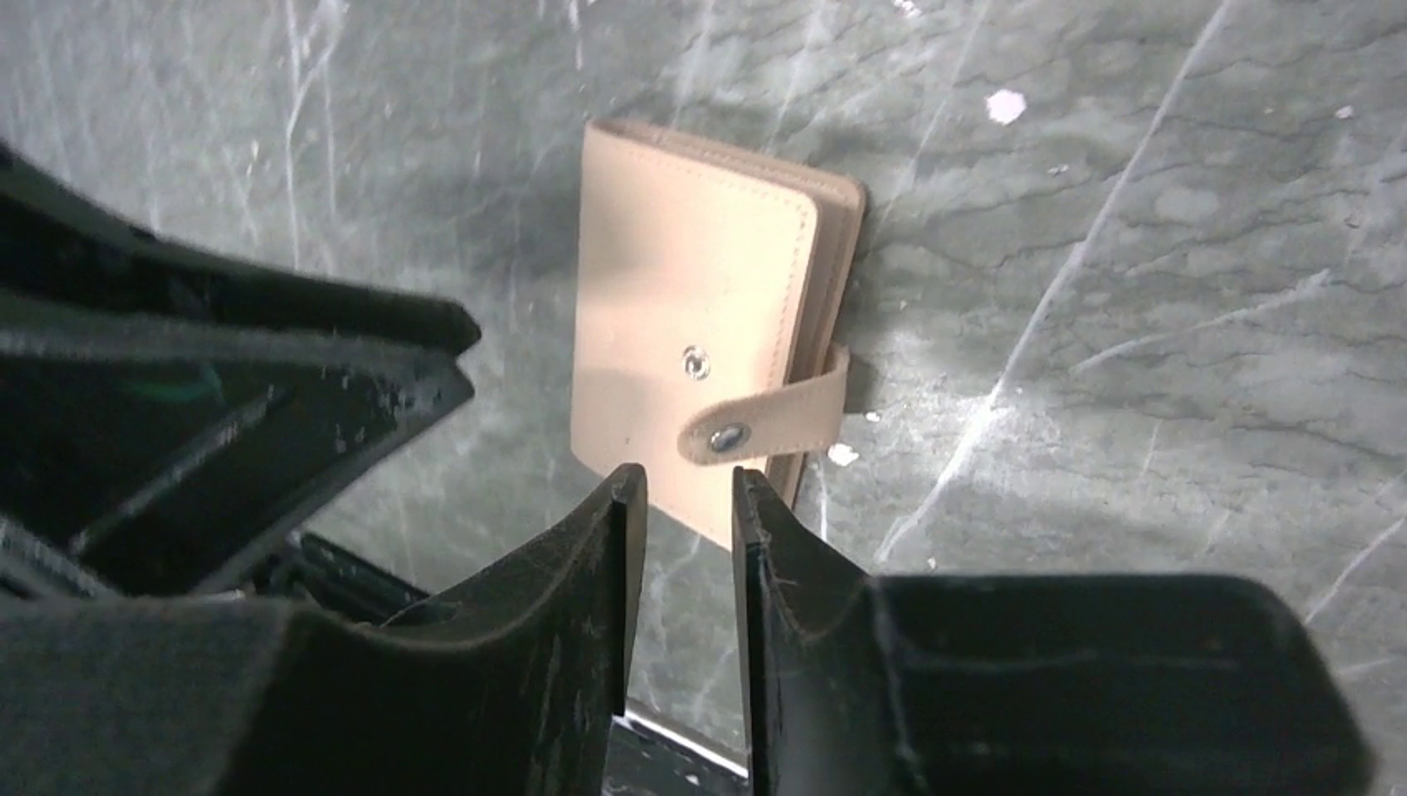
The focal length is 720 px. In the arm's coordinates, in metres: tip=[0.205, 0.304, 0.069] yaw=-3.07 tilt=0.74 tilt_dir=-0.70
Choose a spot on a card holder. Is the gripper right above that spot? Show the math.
Card holder: at (720, 228)
Spot straight below the gripper: (749, 442)
Offset right in the image ≈ -0.019 m
Offset up in the image ≈ 0.045 m
Image right, in the arm's axes = (cos(yaw), sin(yaw)) = (cos(-3.07), sin(-3.07)) = (-0.997, -0.072)
Image up, in the arm's axes = (-sin(yaw), cos(yaw)) = (0.072, -0.997)
Move = offset right × image right + offset up × image up = -0.019 × (-0.997, -0.072) + 0.045 × (0.072, -0.997) = (0.022, -0.043) m
New position = tip + move = (0.205, 0.304) + (0.022, -0.043) = (0.227, 0.261) m
Distance to move = √(0.022² + (-0.043)²) = 0.048 m
Lined up (within 0.02 m)? 0.048 ≥ 0.02, so no
